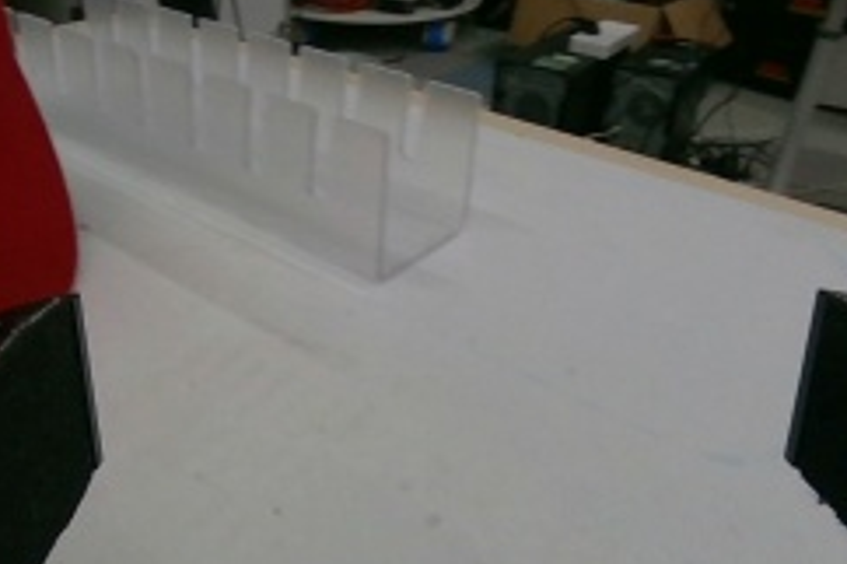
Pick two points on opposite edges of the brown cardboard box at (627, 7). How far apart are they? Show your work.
True size ≈ 66.5 cm
Edge pixels: (516, 7), (719, 7)
Size in the image = 719 - 516 = 203 px
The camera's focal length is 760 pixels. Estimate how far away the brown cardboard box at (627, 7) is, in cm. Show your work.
Distance from the camera = focal length * true size / size in the image = 760 * 66.5 / 203 = 249.0 cm
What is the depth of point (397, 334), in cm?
28.9
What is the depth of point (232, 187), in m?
0.354
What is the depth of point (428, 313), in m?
0.302
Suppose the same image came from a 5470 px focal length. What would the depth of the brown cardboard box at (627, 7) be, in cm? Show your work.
Distance from the camera = focal length * true size / size in the image = 5470 * 66.5 / 203 = 1791.9 cm
